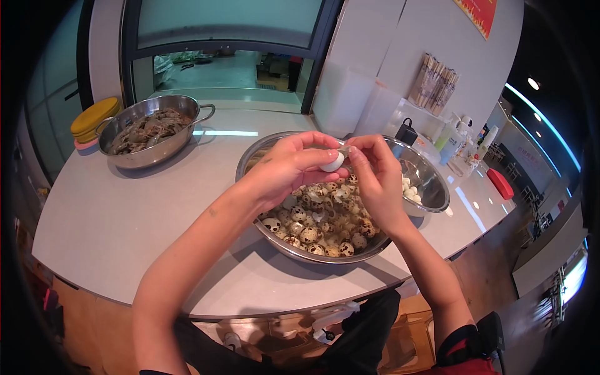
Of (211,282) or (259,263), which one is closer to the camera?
(211,282)

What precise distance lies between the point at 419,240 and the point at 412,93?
2.308 ft

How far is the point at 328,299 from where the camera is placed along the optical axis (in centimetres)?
26.6

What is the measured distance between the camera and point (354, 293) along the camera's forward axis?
28.2 cm

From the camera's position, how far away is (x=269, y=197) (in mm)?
199

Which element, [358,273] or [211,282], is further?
[358,273]

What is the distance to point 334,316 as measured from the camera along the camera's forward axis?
1.665ft

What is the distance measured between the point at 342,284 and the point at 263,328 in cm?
80.4

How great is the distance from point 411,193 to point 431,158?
0.32 m

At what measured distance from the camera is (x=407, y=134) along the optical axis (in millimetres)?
544

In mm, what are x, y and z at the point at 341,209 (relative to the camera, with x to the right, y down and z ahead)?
(69, 43, 343)

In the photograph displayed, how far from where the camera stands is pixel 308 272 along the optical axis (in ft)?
0.96

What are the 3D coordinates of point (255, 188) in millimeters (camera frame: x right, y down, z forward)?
(-47, 2, 182)

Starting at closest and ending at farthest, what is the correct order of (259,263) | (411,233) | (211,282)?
(411,233) → (211,282) → (259,263)

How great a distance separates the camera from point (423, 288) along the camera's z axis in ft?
0.76

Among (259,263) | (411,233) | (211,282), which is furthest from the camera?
(259,263)

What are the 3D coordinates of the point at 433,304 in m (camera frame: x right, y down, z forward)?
(0.220, 0.201, 0.225)

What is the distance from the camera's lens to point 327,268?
12.12 inches

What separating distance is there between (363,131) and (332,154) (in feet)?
1.43

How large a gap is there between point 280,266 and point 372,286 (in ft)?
0.56

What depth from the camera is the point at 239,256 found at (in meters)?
0.28

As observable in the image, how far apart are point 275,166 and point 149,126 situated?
41.6 centimetres

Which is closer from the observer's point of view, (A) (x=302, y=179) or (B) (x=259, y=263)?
(A) (x=302, y=179)
